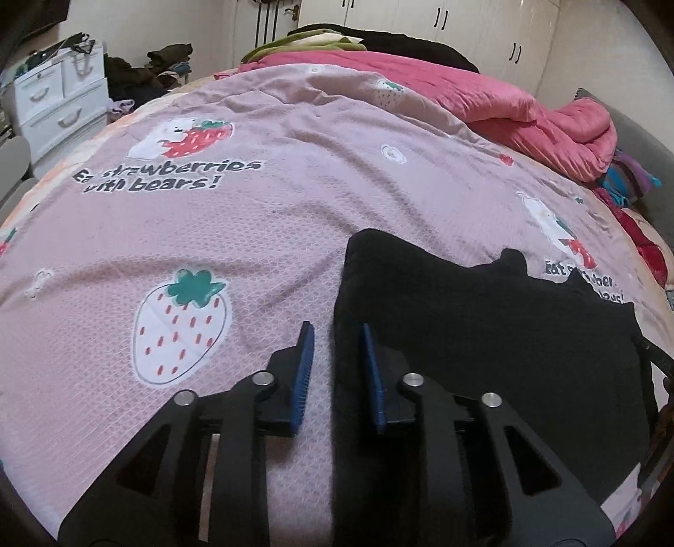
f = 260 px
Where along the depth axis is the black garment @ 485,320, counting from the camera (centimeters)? The black garment @ 485,320 sits about 13.6 cm away.
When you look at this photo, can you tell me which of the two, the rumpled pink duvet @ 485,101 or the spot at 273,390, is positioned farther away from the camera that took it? The rumpled pink duvet @ 485,101 is deeper.
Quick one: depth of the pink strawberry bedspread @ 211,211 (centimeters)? Looks like 18.1 cm.
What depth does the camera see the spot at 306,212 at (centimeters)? Around 19.3 cm.
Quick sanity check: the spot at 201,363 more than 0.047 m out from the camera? Yes.
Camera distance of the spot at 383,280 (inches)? Maybe 5.4 in.
